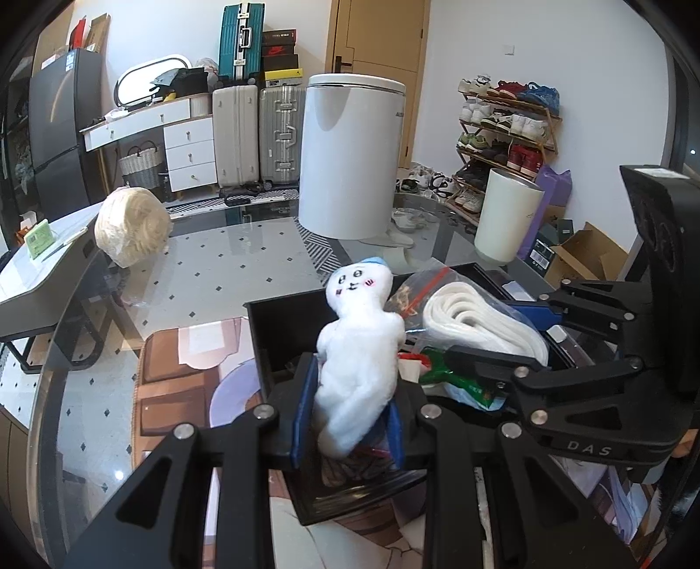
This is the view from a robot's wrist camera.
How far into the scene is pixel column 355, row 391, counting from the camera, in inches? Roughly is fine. 3
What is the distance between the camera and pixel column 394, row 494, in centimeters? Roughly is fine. 8
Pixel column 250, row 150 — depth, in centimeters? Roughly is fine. 152
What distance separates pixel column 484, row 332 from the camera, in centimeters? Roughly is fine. 14
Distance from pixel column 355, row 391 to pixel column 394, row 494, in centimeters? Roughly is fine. 4
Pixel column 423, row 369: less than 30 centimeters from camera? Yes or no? yes
